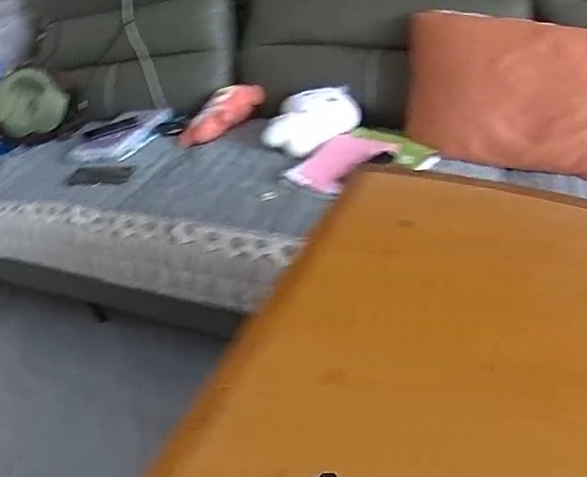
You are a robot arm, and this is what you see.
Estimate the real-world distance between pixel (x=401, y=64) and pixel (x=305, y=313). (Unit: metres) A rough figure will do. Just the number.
0.97

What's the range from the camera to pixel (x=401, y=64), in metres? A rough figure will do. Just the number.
1.19

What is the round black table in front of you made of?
It's orange-brown with straight edges, and looks wooden.

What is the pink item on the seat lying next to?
A fluffy white object and something green.

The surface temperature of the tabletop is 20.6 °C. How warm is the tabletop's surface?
20.6 °C

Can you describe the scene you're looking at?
I see a dark sofa with a grey, lace-edged cover on its seat and various items scattered along it. There is a large square cushion at the right end of it. A smooth tabletop fills the lower right of my view, and the floor is grey.

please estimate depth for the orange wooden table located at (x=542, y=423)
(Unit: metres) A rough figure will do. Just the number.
0.28

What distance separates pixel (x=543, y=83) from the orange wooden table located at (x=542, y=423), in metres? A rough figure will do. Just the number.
0.90

